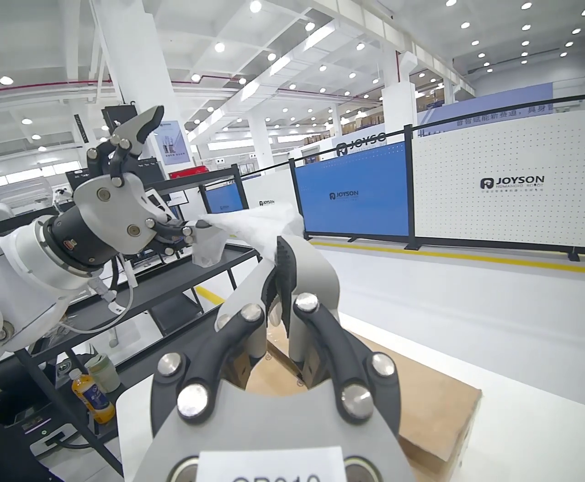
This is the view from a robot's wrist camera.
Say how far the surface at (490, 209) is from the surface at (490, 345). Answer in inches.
49.4
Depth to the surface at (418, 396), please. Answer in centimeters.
22.2
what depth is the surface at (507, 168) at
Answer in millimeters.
1564
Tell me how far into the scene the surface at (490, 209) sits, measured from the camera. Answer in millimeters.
1743
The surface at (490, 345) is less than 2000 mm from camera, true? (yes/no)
Yes.
